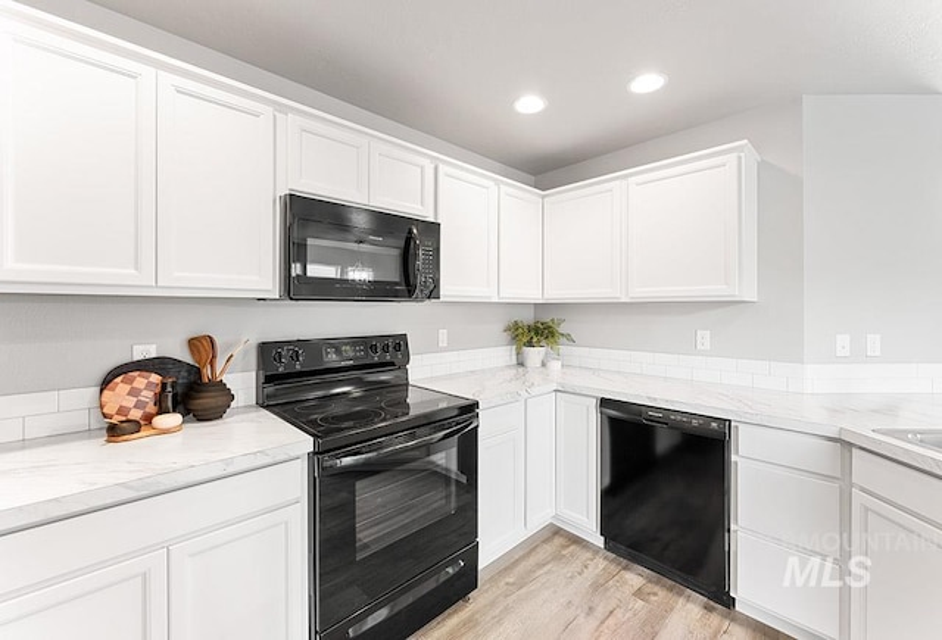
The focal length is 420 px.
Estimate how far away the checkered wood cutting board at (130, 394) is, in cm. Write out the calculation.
Edges: (99, 397), (159, 397)
True size ≈ 22.7 cm
Apparent size = 159 − 99 = 60 px
Depth = focal length × true size ÷ apparent size = 420 × 22.7 ÷ 60 = 158.9 cm
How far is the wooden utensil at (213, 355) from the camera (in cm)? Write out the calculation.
Edges: (213, 337), (214, 380)
True size ≈ 18.9 cm
Apparent size = √((214 − 213)² + (380 − 337)²) = 43 px
Depth = focal length × true size ÷ apparent size = 420 × 18.9 ÷ 43 = 184.6 cm
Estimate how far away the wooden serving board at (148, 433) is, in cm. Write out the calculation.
Edges: (105, 440), (182, 424)
True size ≈ 28.2 cm
Apparent size = √((182 − 105)² + (440 − 424)²) = 79 px
Depth = focal length × true size ÷ apparent size = 420 × 28.2 ÷ 79 = 149.9 cm
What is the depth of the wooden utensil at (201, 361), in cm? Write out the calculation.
Edges: (197, 335), (207, 381)
True size ≈ 20.1 cm
Apparent size = √((207 − 197)² + (381 − 335)²) = 47 px
Depth = focal length × true size ÷ apparent size = 420 × 20.1 ÷ 47 = 179.6 cm
